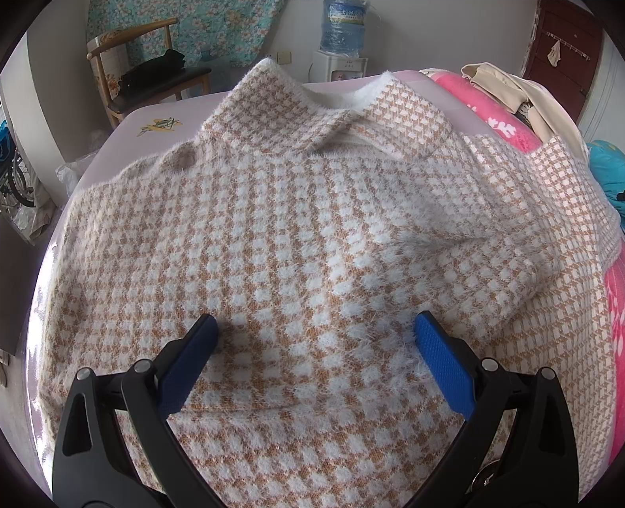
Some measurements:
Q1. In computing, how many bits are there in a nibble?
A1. Four bits

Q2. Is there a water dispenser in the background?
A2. Yes, there is a water dispenser against the back wall.

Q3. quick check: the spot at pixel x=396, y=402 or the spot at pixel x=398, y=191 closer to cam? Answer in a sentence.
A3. Comparing the spot at pixel x=396, y=402 and the spot at pixel x=398, y=191, the smaller distance from the camera belongs to the spot at pixel x=396, y=402.

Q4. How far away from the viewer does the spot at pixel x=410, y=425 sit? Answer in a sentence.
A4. From where the picture was taken, the spot at pixel x=410, y=425 is about 83 millimetres away.

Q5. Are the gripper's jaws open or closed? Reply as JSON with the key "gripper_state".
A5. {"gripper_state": "open"}

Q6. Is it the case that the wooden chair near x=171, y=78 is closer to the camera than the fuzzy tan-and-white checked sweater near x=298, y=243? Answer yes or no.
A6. no

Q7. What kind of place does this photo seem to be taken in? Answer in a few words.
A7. A room in a home

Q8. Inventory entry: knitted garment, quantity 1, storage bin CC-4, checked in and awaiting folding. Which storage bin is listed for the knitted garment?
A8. Bin CC-4

